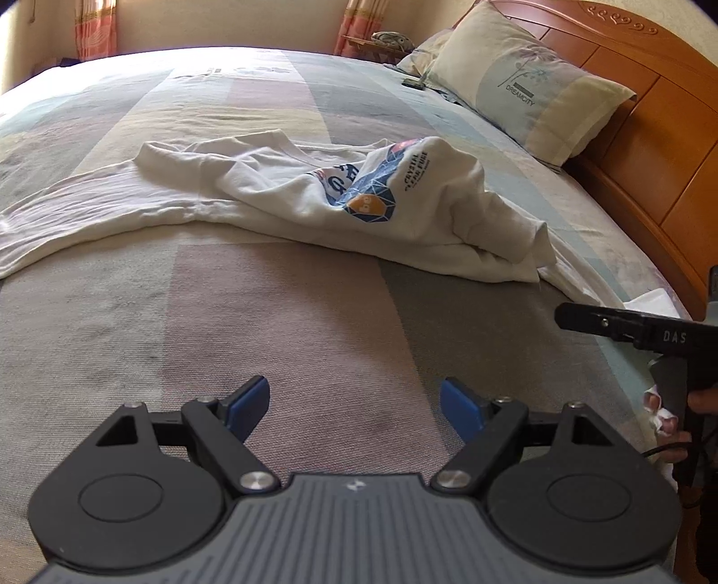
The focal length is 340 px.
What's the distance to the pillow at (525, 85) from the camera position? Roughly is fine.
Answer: 68 cm
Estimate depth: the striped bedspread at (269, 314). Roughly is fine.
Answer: 23 cm
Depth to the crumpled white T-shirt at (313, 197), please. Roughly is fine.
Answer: 27 cm
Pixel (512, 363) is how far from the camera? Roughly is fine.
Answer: 26 cm
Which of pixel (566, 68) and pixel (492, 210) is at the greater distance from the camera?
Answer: pixel (566, 68)
